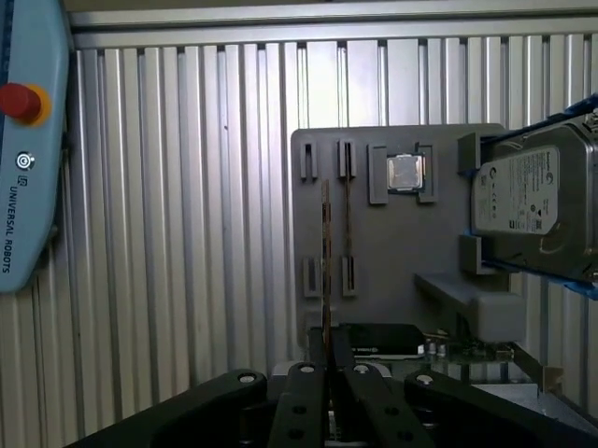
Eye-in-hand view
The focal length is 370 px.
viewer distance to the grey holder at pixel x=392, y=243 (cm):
35.7
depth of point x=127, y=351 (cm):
37.1
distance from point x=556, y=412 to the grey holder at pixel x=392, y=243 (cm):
21.0
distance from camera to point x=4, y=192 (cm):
32.8
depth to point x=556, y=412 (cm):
33.0
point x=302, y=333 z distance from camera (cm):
36.3
